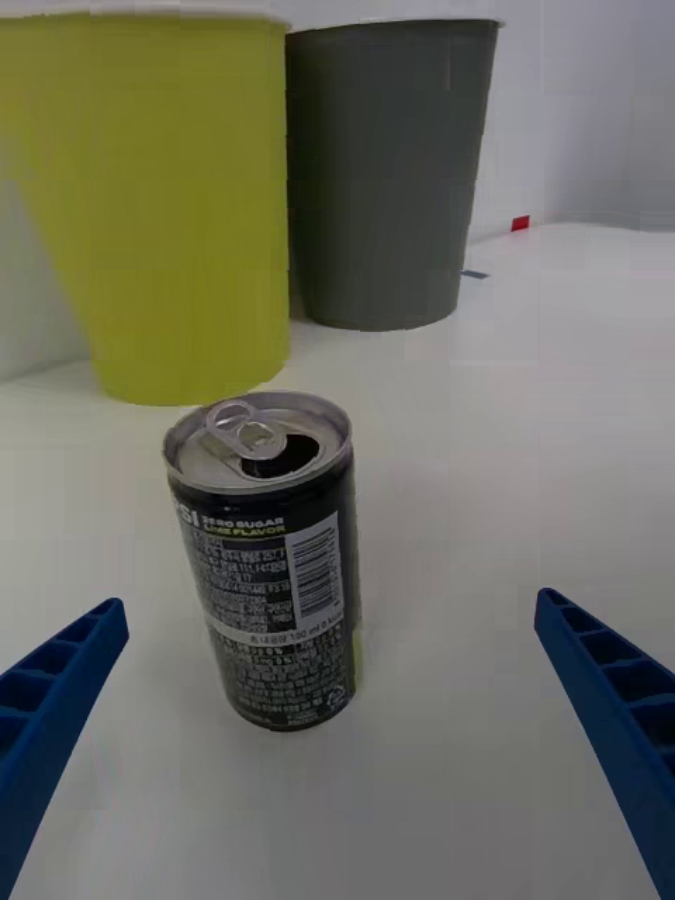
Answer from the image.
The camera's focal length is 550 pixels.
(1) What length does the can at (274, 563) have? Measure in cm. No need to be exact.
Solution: close to 11cm
